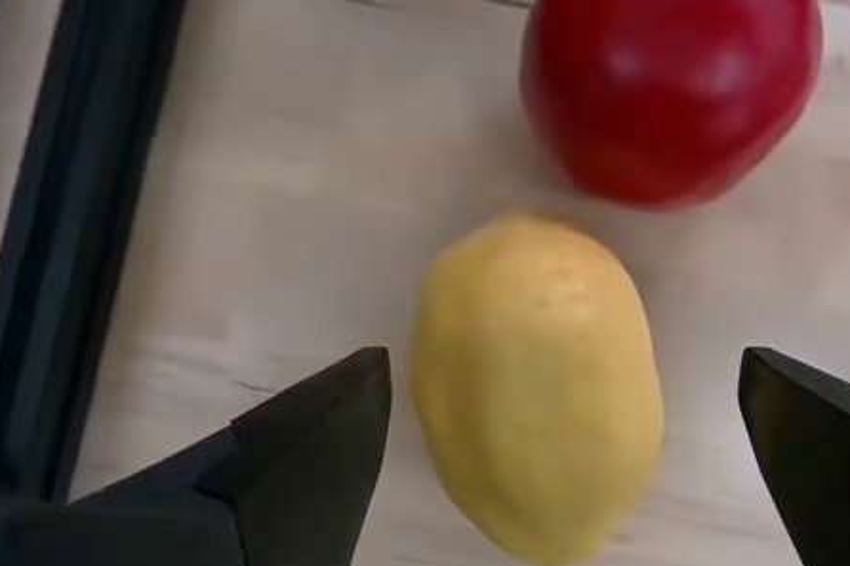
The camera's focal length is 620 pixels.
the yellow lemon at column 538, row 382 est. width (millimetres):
54
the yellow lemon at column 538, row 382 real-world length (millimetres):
78
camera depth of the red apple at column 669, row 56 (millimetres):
124
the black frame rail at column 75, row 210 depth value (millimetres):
167
